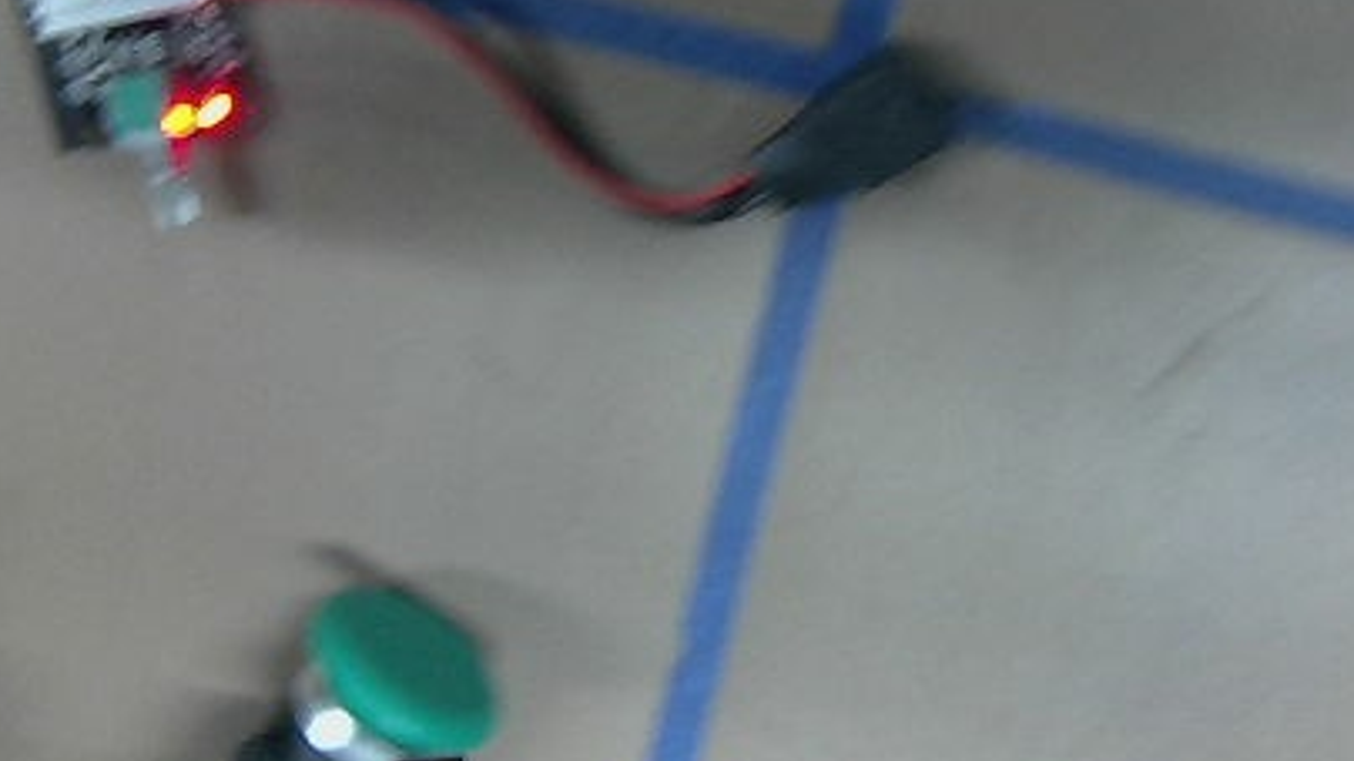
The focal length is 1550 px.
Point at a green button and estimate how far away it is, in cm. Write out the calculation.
Location: (397, 658)
Edge pixels: (331, 596), (481, 746)
Apparent span = √((481 − 331)² + (746 − 596)²) = 212 px
Real span ≈ 3.9 cm
Depth = focal length × real span ÷ apparent span = 1550 × 3.9 ÷ 212 = 28.5 cm
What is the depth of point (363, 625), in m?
0.282
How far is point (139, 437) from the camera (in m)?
0.292
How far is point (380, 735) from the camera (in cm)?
27.0
